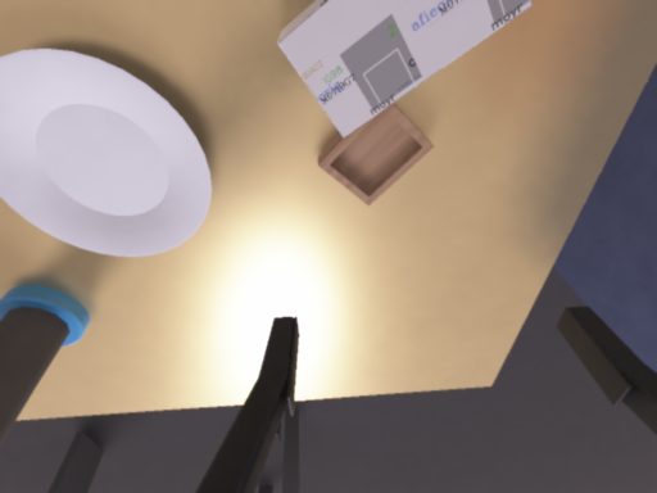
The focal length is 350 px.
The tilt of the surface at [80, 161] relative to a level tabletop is 0 deg.
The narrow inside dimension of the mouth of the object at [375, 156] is 2.0 inches.
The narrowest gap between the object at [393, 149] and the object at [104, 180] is 3.6 inches.
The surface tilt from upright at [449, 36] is 90 deg.
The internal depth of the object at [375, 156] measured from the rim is 0.4 inches.
